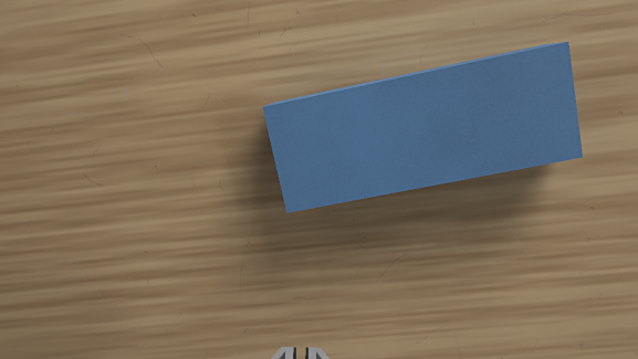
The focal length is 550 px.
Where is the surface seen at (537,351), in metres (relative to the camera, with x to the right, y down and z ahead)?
(0.092, 0.073, 0.235)

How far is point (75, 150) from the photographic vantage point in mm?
231

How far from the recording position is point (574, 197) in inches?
8.67

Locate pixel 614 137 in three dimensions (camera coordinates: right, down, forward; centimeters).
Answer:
(11.4, -1.6, 21.4)

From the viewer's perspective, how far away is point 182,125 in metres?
0.23

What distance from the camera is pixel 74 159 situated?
0.761 ft

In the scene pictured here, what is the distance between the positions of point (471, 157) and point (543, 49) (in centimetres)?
4.3

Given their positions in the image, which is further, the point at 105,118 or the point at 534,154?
the point at 105,118

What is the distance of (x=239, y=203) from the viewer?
231 millimetres

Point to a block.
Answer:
[426,127]

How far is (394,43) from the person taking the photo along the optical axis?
213mm

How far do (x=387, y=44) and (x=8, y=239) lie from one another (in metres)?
0.18

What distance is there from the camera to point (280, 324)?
0.24m

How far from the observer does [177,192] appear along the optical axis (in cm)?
23.2

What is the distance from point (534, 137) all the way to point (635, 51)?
56mm

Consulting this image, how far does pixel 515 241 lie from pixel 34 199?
0.20 meters

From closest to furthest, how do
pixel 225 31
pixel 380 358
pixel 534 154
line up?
1. pixel 534 154
2. pixel 225 31
3. pixel 380 358

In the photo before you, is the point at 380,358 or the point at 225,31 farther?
the point at 380,358
